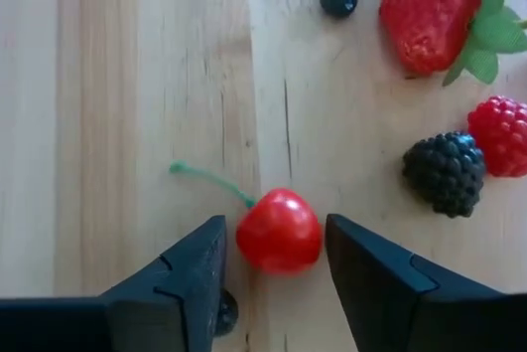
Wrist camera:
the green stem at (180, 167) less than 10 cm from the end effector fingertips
yep
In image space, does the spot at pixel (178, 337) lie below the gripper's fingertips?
Yep.
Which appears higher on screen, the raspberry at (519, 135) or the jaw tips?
In the camera image, the raspberry at (519, 135) appears higher than the jaw tips.
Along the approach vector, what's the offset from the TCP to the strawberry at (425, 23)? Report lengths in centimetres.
About 1.7 cm.
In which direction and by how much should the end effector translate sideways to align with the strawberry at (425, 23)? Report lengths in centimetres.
Around 4.4 cm right.
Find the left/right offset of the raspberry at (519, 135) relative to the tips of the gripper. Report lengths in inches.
Looks like 2.8 in right.
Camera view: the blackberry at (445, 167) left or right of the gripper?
Right, no doubt.
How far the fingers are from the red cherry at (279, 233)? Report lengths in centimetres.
1.3 cm away.
